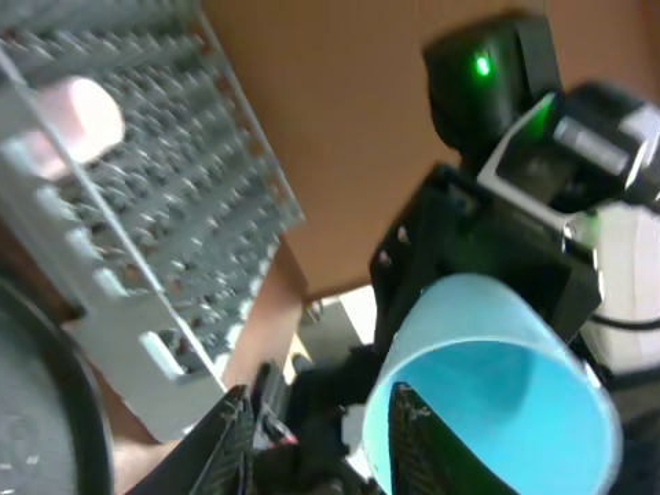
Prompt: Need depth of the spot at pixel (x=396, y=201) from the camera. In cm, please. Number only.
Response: 92.7

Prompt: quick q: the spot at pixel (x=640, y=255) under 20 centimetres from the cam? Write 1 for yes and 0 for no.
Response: 0

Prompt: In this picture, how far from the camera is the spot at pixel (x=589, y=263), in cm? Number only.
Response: 23.3

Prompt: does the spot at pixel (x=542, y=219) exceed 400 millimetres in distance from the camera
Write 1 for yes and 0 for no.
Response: 0

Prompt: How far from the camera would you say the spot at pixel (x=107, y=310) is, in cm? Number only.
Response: 39.2

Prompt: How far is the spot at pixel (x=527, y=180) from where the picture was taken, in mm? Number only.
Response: 214

